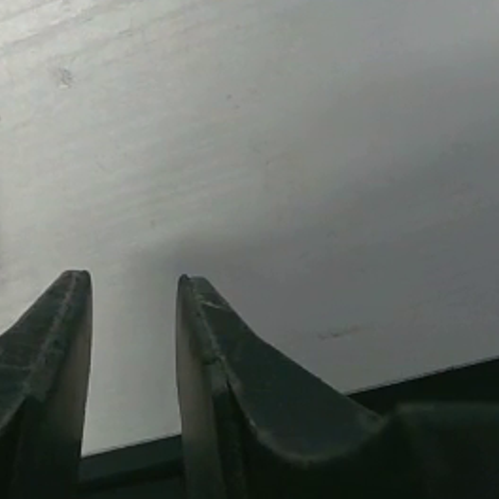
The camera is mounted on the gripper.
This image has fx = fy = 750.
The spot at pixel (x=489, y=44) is 0mm above the tabletop.
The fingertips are 30mm off the tabletop.
